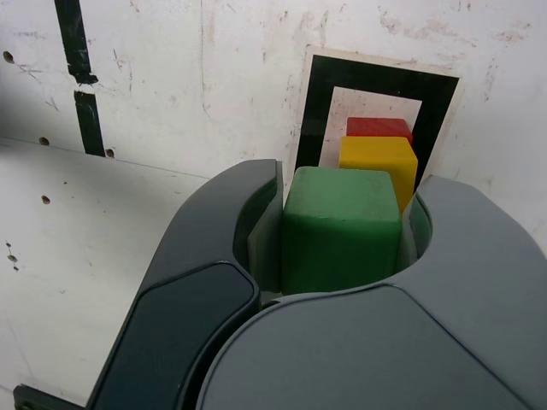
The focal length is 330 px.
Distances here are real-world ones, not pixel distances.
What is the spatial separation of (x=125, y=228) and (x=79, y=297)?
0.151 m

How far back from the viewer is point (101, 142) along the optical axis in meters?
0.294

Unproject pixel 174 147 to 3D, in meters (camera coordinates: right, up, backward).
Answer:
(-0.082, 0.049, -0.283)

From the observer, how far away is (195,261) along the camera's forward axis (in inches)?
3.02

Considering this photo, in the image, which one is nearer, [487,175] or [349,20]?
[349,20]

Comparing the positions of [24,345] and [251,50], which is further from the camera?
[24,345]

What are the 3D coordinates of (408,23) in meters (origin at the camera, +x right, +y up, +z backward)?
(0.086, 0.114, -0.206)

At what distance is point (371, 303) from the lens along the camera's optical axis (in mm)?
61

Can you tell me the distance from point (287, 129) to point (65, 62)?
185 millimetres

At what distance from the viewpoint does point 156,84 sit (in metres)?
0.257

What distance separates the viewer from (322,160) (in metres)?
0.264

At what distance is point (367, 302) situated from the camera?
0.061 meters

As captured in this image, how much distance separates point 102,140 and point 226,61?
13.6cm

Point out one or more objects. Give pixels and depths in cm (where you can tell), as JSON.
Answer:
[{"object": "solid green cube", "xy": [342, 248]}, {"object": "solid yellow cube", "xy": [376, 157]}, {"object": "solid red cube", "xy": [378, 127], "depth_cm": 21.7}]

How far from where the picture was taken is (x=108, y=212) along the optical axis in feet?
1.097

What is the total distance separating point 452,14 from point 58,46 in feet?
0.922

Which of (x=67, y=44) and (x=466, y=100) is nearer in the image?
(x=466, y=100)

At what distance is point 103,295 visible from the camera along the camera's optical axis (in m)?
0.405
